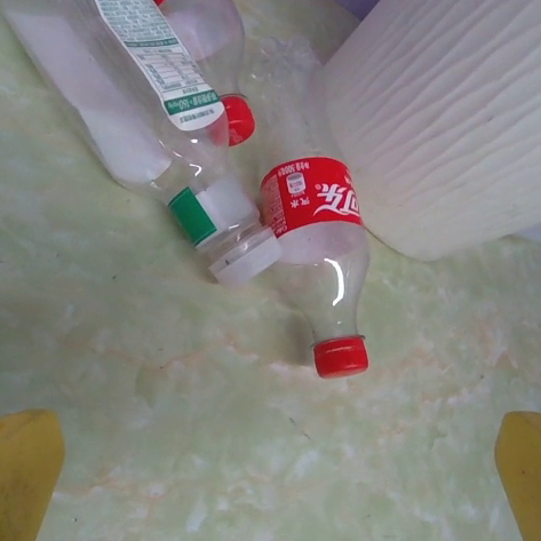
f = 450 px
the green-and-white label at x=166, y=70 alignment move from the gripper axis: Left 0.058 m, up 0.049 m.
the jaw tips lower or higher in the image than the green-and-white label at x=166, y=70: Lower.
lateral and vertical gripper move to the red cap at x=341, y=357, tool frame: Right 0.034 m, down 0.092 m.
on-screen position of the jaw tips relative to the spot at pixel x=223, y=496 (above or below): Above.
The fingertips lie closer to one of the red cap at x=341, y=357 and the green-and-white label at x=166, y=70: the red cap.
